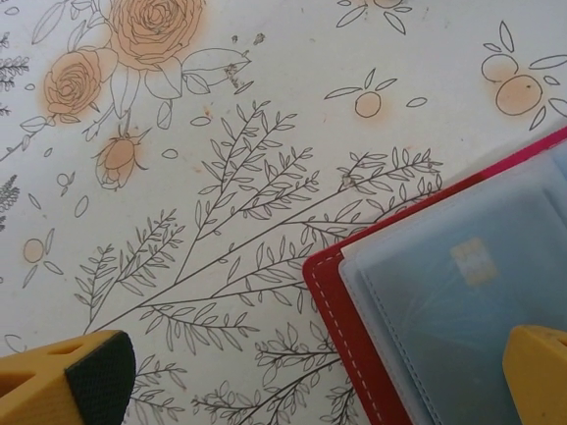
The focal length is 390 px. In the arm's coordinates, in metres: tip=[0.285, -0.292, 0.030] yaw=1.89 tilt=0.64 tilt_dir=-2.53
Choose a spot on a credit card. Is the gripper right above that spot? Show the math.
Credit card: pixel (471, 293)
Going straight down, the gripper lands at: (333, 334)
Offset right in the image ≈ 0.039 m
Offset up in the image ≈ 0.011 m
Image right, in the arm's axes = (cos(yaw), sin(yaw)) = (cos(1.89), sin(1.89)) = (-0.314, 0.949)
Image up, in the arm's axes = (-sin(yaw), cos(yaw)) = (-0.949, -0.314)
Move = offset right * image right + offset up * image up = 0.039 * (-0.314, 0.949) + 0.011 * (-0.949, -0.314) = (-0.023, 0.034) m
Target = tip + move = (0.285, -0.292) + (-0.023, 0.034) = (0.262, -0.258) m
Distance to move = sqrt((-0.023)^2 + 0.034^2) = 0.041 m
Lined up (within 0.02 m)? 0.041 >= 0.02, so no
